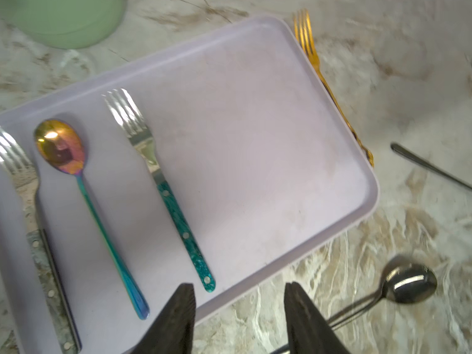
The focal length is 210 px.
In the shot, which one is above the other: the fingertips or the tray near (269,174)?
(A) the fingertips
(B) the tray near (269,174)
(B) the tray near (269,174)

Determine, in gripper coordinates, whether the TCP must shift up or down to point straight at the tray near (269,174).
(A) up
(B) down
(B) down

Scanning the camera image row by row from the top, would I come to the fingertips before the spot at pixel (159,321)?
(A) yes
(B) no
(A) yes

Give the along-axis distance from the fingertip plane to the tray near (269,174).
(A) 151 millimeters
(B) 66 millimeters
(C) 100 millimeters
(A) 151 millimeters

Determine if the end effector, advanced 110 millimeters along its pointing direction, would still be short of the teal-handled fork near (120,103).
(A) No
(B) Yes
(B) Yes

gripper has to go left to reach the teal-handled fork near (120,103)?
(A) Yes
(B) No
(A) Yes

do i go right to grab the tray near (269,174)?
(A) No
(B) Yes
(B) Yes

